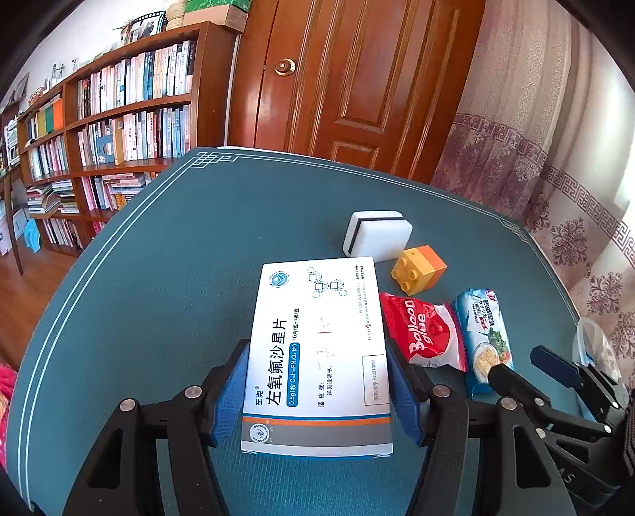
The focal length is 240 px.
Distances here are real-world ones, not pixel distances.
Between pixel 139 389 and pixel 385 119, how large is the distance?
0.985 meters

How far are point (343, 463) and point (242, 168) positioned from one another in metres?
0.390

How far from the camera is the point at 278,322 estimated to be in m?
0.116

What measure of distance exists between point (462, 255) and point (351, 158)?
0.719m

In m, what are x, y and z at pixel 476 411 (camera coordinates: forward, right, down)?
(0.066, 0.057, 0.048)

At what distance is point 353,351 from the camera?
0.103m

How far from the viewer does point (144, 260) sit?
191mm

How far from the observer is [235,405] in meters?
0.083

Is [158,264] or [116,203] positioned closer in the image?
[158,264]

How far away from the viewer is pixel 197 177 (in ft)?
1.020

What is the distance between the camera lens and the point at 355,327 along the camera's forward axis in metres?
0.110

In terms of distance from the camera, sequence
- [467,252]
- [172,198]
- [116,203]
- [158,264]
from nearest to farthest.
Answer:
1. [158,264]
2. [172,198]
3. [467,252]
4. [116,203]

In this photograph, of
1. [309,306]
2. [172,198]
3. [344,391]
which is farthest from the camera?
[172,198]

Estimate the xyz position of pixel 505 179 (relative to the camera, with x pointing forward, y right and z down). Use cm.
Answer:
(44.3, 46.4, -24.8)

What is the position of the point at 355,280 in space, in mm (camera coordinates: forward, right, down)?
(125, 18, 1)

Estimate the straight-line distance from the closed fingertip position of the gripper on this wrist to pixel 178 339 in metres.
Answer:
0.104

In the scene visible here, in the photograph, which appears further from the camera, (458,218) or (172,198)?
(458,218)

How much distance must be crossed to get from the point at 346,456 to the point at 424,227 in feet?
1.022

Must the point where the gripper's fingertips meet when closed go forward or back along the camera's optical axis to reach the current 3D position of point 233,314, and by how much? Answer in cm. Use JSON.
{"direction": "forward", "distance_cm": 4.5}

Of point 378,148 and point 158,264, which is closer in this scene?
point 158,264

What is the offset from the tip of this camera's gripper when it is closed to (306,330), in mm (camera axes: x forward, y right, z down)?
(-19, -6, -11)

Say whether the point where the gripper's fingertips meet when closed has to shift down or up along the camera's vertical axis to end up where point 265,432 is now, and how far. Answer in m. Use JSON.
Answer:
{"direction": "down", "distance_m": 0.028}

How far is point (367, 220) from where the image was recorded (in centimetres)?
21.5

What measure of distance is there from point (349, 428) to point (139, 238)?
261 millimetres

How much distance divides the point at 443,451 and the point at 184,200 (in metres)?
0.334

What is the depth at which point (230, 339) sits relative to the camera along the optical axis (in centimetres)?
16.2

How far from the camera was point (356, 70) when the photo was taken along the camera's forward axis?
616 mm
